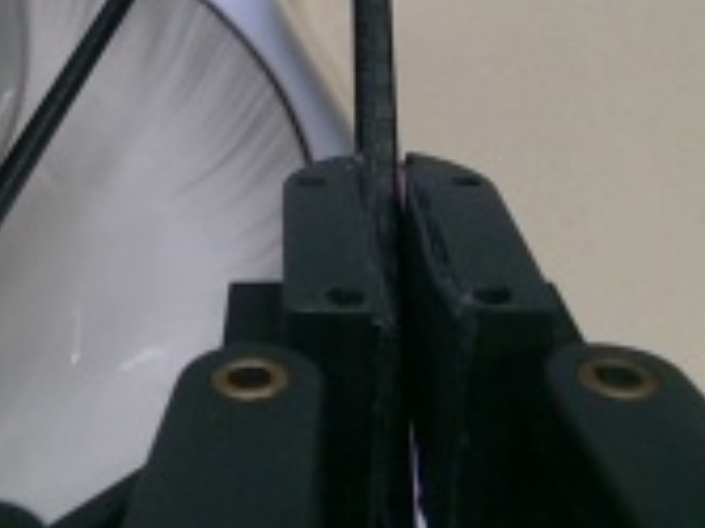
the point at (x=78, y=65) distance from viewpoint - 17.4 centimetres.
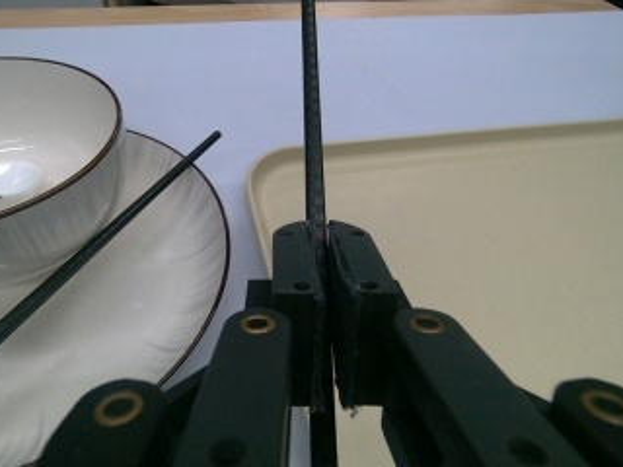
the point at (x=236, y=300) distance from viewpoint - 20.1 centimetres.
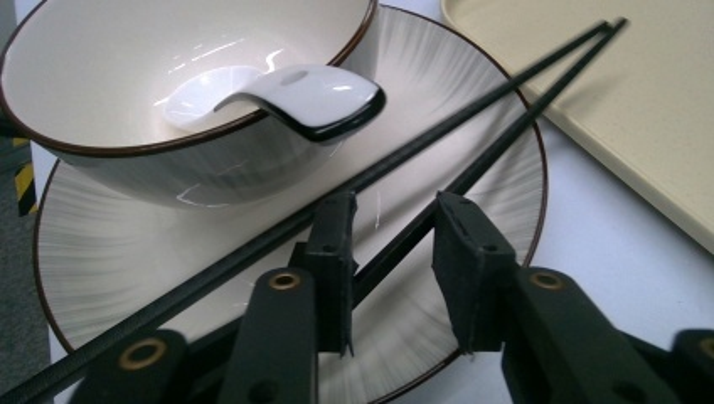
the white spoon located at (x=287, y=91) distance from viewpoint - 7.1 centimetres.
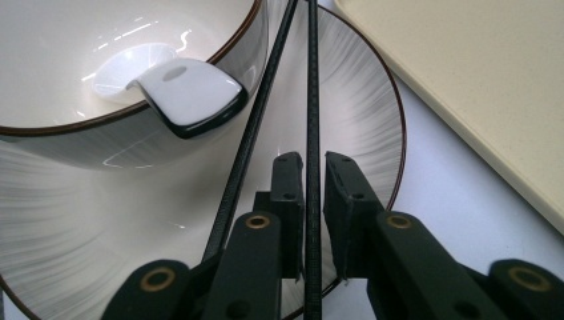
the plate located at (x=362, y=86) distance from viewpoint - 14.2 centimetres.
